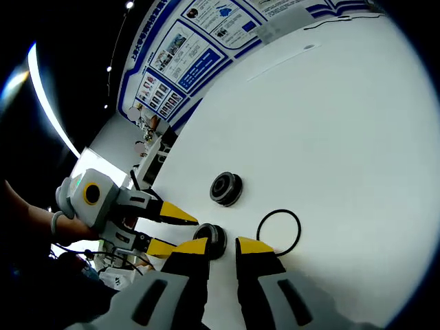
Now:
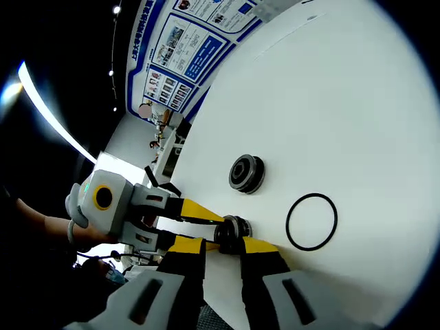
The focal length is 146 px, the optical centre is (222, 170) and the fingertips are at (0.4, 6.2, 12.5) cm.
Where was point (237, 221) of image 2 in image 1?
[215, 229]
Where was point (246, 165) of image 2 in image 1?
[226, 181]
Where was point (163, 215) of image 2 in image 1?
[143, 216]
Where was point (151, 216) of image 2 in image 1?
[132, 218]
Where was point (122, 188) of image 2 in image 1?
[109, 187]
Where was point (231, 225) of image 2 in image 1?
[209, 232]
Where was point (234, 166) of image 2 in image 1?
[216, 181]
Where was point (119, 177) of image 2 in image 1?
[108, 178]
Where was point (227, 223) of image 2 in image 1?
[206, 232]
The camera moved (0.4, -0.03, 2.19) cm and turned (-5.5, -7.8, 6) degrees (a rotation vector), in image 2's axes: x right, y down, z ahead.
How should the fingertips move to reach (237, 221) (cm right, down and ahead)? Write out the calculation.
Same point in image 1: (215, 229)
Lens distortion: small
Without the rotation = (215, 229) rotated by (5.5, 7.8, -6) degrees = (240, 213)
Shift in y = 213 - 221 = -8 px, too small to triangulate
Depth by eye ≈ 13.4 cm
Right of the camera ≈ 1.4 cm
Down from the camera ≈ 4.9 cm
From the fingertips = (right, down, depth) - fingertips = (1.4, 4.9, 13.4) - (0.4, 6.2, 12.5) = (1.0, -1.3, 0.9) cm
Would the fingertips close on that exact spot? maybe
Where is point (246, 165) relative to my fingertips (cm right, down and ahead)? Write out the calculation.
Same point in image 1: (226, 181)
Lens distortion: small
Without the rotation = (226, 181) rotated by (5.5, 7.8, -6) degrees = (246, 165)
Shift in x = 246 - 246 = 0 px, too small to triangulate
Depth by eye ≈ 15.4 cm
Right of the camera = (x - centre x) · depth / focal length = (246 - 222) · 15.4 / 146 = 2.5 cm
Down from the camera = (y - centre y) · depth / focal length = (165 - 170) · 15.4 / 146 = -0.5 cm
From the fingertips = (right, down, depth) - fingertips = (2.5, -0.5, 15.4) - (0.4, 6.2, 12.5) = (2.1, -6.7, 2.9) cm
Would the fingertips close on that exact spot? no
